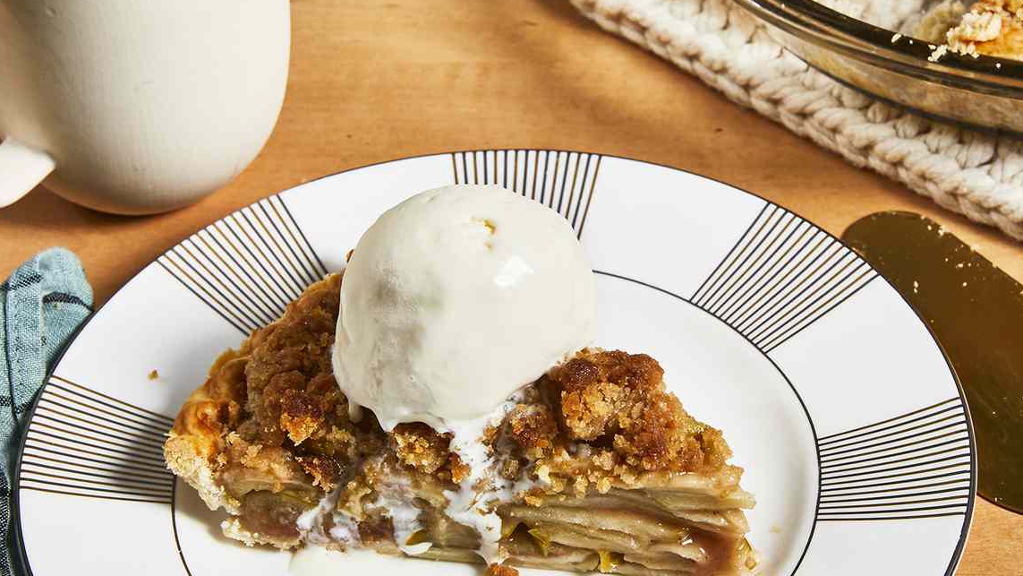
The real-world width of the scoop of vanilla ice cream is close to 5.9 cm.
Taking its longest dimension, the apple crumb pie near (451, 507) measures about 12.4 cm.
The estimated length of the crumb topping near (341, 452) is 11.4 cm.
